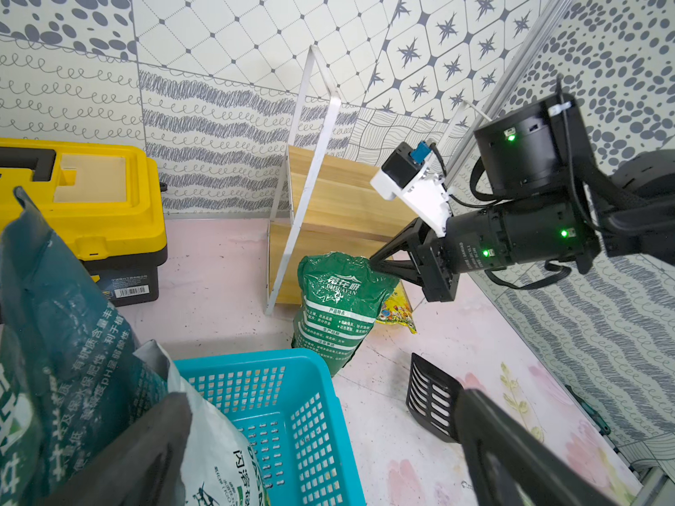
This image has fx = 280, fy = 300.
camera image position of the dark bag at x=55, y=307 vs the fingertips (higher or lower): Higher.
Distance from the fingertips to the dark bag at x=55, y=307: 5.8 inches.
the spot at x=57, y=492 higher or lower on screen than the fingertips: Lower.
